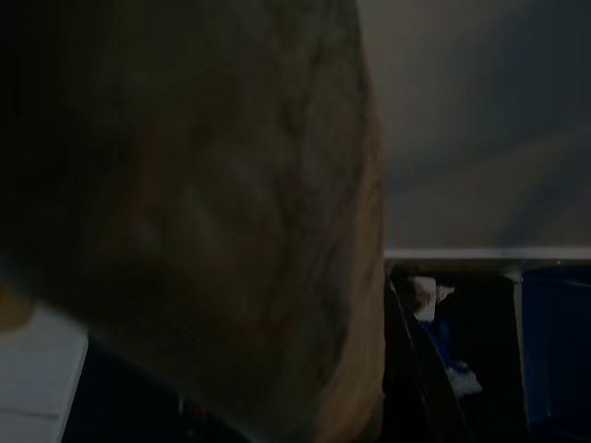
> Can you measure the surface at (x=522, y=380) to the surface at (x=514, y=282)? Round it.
16 centimetres
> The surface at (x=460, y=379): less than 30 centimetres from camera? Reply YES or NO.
NO
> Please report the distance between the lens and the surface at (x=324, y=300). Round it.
8 centimetres
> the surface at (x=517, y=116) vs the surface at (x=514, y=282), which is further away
the surface at (x=514, y=282)
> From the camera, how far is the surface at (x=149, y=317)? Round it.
8 centimetres
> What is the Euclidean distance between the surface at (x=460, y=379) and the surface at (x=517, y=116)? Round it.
47 centimetres
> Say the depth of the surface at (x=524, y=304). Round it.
65 centimetres
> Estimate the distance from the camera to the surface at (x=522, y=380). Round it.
61 centimetres
